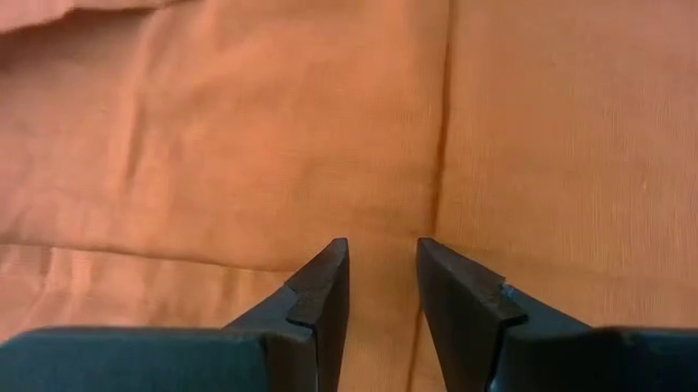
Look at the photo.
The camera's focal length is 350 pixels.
The camera sees the point at x=419, y=213 at a depth of 107 millimeters.
The range from the camera to the point at x=322, y=51 is 119 millimeters.
The point at x=39, y=274 is at a depth of 119 millimeters.
Taking depth into account, the point at x=582, y=366 and the point at x=20, y=39 are 197 millimeters apart.
